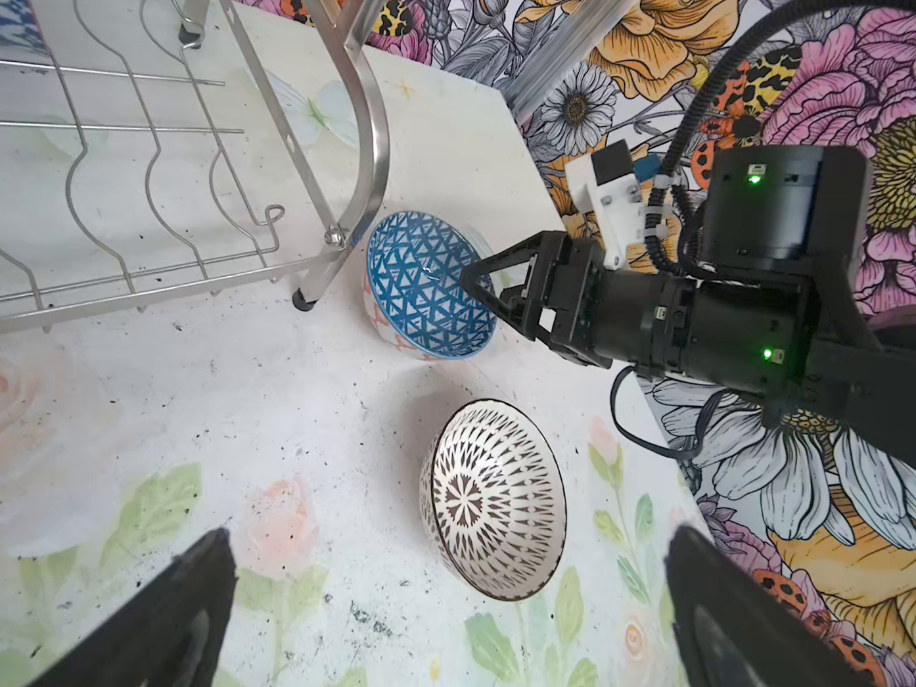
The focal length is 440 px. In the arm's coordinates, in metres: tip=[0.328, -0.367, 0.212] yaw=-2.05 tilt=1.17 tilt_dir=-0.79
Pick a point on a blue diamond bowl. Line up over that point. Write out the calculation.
Blue diamond bowl: at (440, 325)
Spot straight below the gripper: (222, 606)
Gap right in the picture ≈ 0.113 m
Gap up in the picture ≈ 0.182 m
Picture right, in the arm's axes = (cos(yaw), sin(yaw)) = (cos(-2.05), sin(-2.05)) = (-0.461, -0.887)
Picture up, in the arm's axes = (-sin(yaw), cos(yaw)) = (0.887, -0.461)
Move = gap right × picture right + gap up × picture up = 0.113 × (-0.461, -0.887) + 0.182 × (0.887, -0.461) = (0.109, -0.184) m
Goal = tip + move = (0.328, -0.367) + (0.109, -0.184) = (0.437, -0.551) m
Length of the move = √(0.109² + (-0.184)²) = 0.214 m
Lined up before moving (within 0.02 m)? 0.214 ≥ 0.02, so no
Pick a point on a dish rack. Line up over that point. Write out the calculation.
Dish rack: at (81, 199)
Spot straight below the gripper: (222, 606)
Gap right in the picture ≈ -0.131 m
Gap up in the picture ≈ 0.190 m
Picture right, in the arm's axes = (cos(yaw), sin(yaw)) = (cos(-2.05), sin(-2.05)) = (-0.461, -0.887)
Picture up, in the arm's axes = (-sin(yaw), cos(yaw)) = (0.887, -0.461)
Move = gap right × picture right + gap up × picture up = -0.131 × (-0.461, -0.887) + 0.190 × (0.887, -0.461) = (0.229, 0.029) m
Goal = tip + move = (0.328, -0.367) + (0.229, 0.029) = (0.557, -0.338) m
Length of the move = √(0.229² + 0.029²) = 0.231 m
Lined up before moving (within 0.02 m)? 0.231 ≥ 0.02, so no
